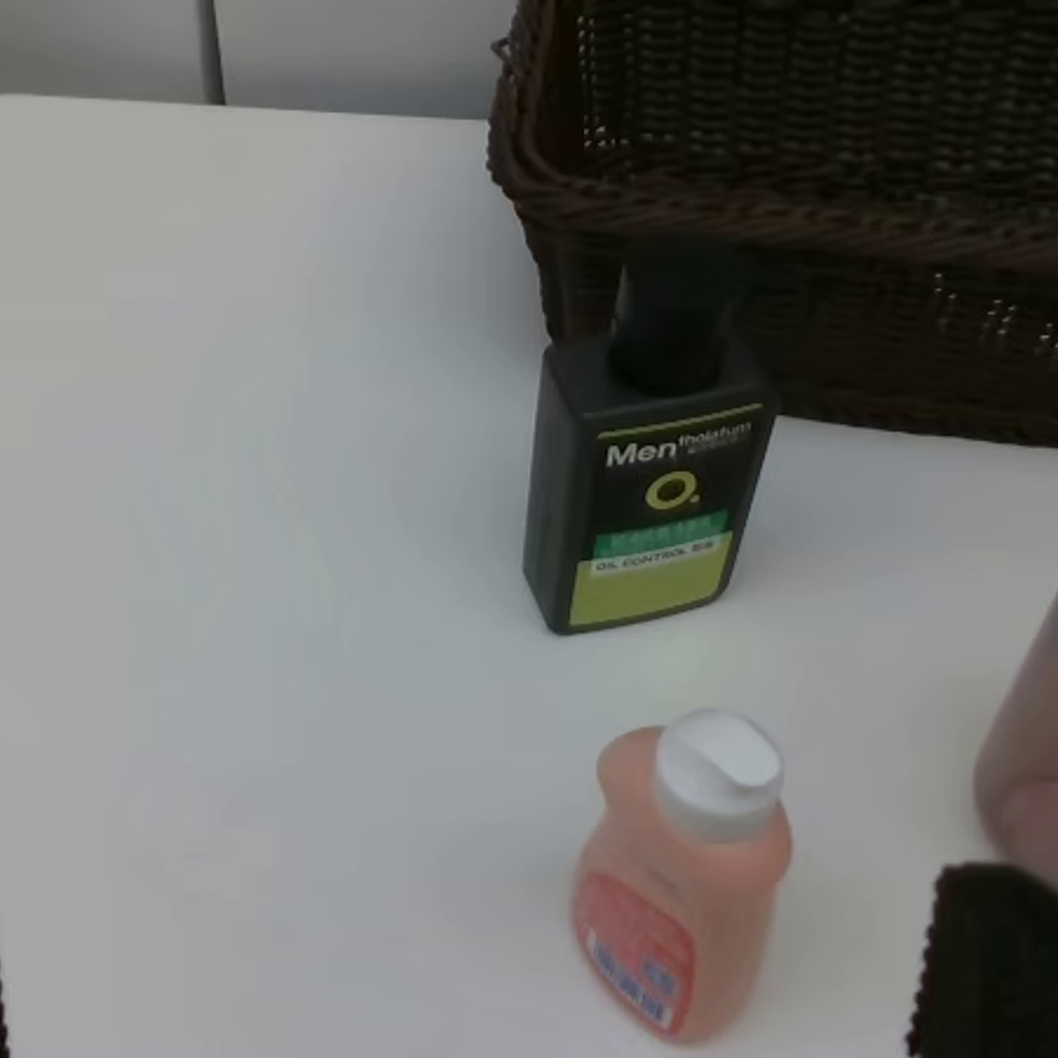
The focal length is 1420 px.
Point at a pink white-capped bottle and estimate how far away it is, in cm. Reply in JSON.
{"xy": [683, 892], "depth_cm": 38.2}
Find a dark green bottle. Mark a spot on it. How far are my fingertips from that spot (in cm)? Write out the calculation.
Where the fingertips would meet: pixel (460, 918), depth ≈ 12.4 cm
Dark green bottle: pixel (648, 482), depth ≈ 47.4 cm
Ahead = object depth - fingertip depth = 47.4 - 12.4 = 35.0 cm
Right of the fingertips ≈ 7.2 cm
Down from the fingertips ≈ -6.0 cm
Total distance = √(ahead² + right² + down²) = √(35.0² + 7.2² + (-6.0)²) = 36.2 cm
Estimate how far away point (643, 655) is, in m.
0.523
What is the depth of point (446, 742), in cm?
49.9
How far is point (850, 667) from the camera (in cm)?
52.0
